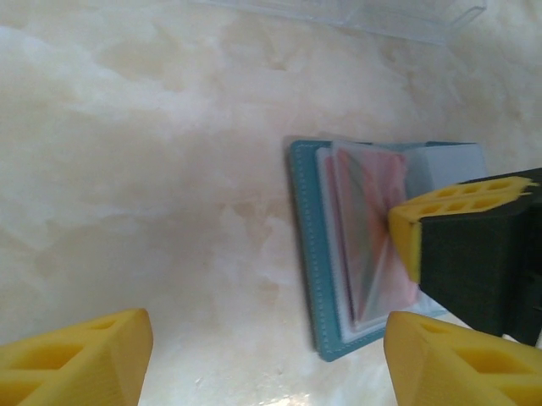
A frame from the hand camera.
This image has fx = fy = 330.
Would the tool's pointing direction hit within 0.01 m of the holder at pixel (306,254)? nope
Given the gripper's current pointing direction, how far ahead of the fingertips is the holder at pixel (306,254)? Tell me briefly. Approximately 0.060 m.
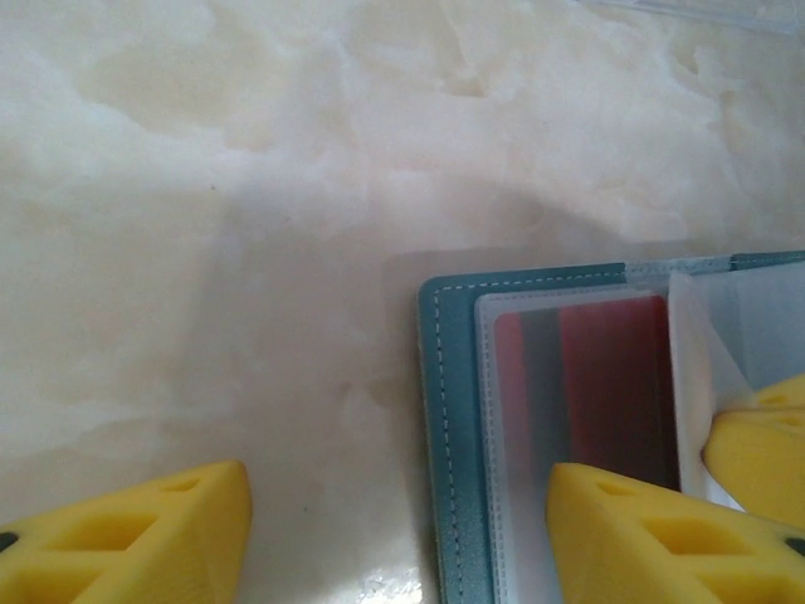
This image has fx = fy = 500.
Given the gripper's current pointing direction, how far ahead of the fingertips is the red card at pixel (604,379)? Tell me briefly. Approximately 0.030 m.
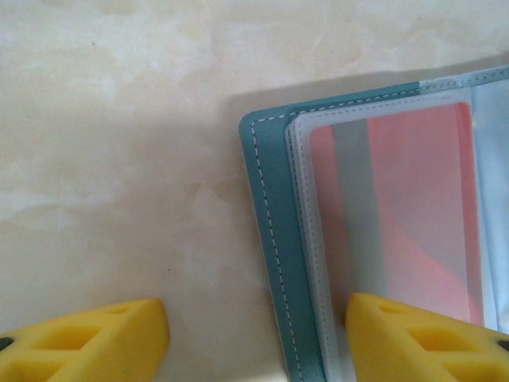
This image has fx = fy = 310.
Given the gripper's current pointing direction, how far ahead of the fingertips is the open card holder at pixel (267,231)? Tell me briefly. Approximately 0.007 m.
